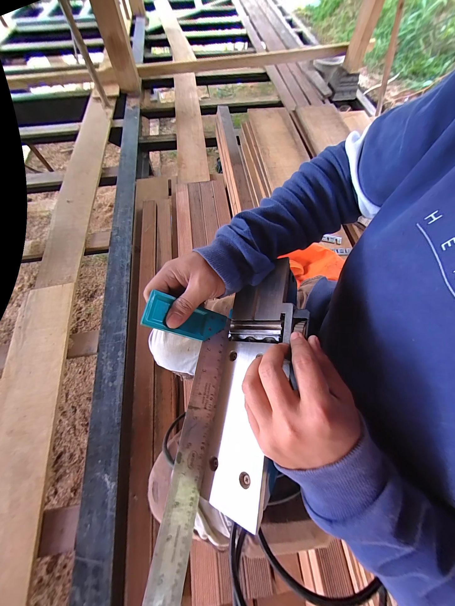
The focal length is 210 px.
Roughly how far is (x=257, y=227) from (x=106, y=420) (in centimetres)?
74.0

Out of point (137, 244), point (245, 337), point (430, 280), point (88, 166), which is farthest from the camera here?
point (88, 166)

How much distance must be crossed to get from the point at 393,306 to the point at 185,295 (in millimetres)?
219

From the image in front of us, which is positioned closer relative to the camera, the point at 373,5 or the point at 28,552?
the point at 28,552

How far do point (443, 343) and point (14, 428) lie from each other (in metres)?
1.01

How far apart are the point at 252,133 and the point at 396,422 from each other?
3.780 ft

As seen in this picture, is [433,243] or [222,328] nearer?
[433,243]

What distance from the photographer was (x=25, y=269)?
212.6 centimetres

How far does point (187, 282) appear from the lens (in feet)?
0.79

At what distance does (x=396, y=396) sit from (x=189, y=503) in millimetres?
239

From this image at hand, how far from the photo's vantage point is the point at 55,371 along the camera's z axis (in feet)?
2.29

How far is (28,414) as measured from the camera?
0.65 meters

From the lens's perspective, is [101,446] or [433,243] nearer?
[433,243]

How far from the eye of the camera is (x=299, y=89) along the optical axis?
1.80 meters

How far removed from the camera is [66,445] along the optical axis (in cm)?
139.5

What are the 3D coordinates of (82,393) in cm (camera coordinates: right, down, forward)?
(-107.4, 67.1, 154.5)

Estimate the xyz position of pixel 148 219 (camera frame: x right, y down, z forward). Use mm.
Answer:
(-405, -426, 1065)

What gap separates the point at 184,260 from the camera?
23.6 centimetres

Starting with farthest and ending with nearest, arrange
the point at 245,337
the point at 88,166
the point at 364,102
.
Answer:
the point at 364,102
the point at 88,166
the point at 245,337

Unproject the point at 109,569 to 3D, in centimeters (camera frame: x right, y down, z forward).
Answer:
(-28.6, 64.8, 50.6)

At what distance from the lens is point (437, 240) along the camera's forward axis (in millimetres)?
179

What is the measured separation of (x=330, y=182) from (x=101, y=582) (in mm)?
963

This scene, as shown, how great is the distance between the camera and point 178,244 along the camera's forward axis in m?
1.05
